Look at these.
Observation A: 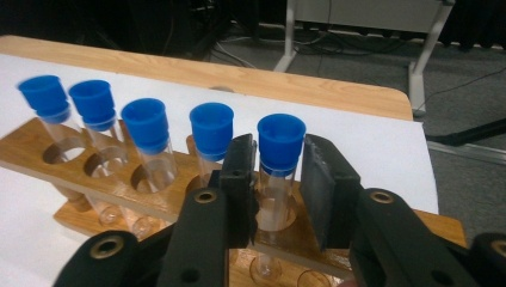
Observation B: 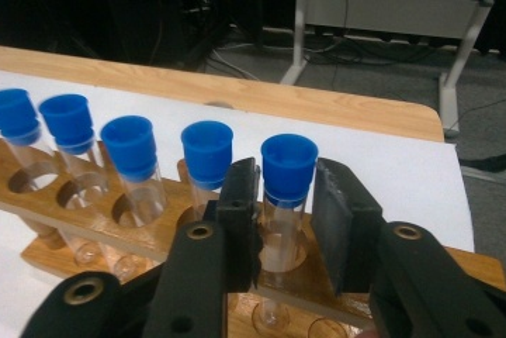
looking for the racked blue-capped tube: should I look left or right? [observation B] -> Left
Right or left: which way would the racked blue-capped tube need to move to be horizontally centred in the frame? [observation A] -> Right
